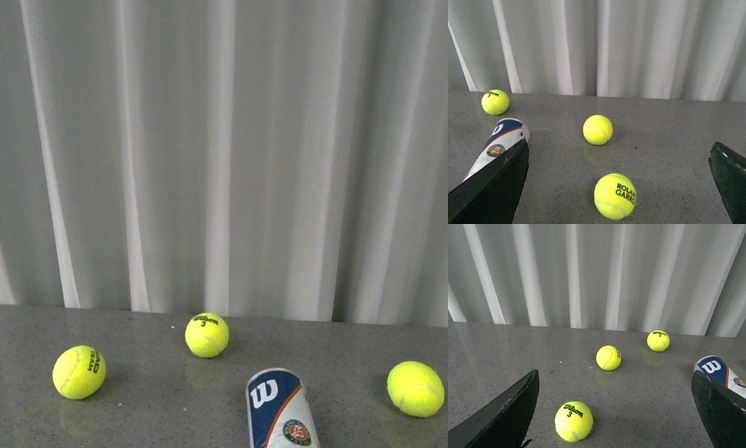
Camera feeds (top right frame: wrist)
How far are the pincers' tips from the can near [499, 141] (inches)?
14.4
